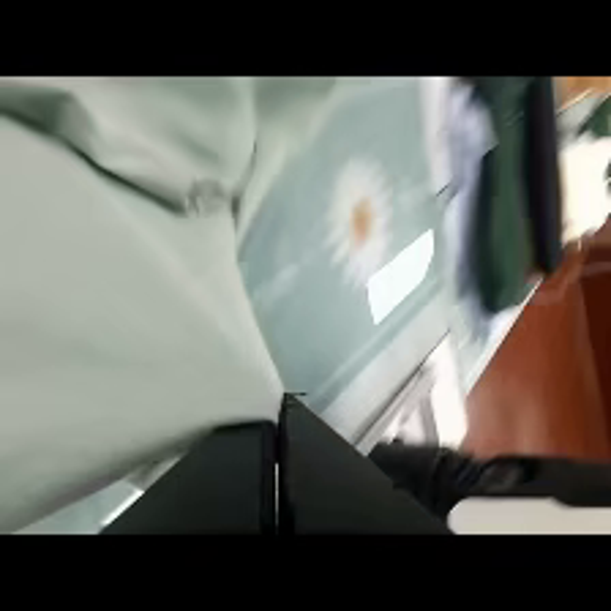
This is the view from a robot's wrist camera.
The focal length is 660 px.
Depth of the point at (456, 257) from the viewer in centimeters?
82.4 cm.
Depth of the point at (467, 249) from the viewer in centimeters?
85.1 cm.
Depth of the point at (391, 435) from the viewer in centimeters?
67.9 cm.
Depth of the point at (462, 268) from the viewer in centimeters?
84.0 cm.
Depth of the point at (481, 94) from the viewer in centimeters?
86.1 cm.
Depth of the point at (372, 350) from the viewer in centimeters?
65.8 cm.
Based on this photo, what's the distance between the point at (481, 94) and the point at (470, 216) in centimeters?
16.4 cm.
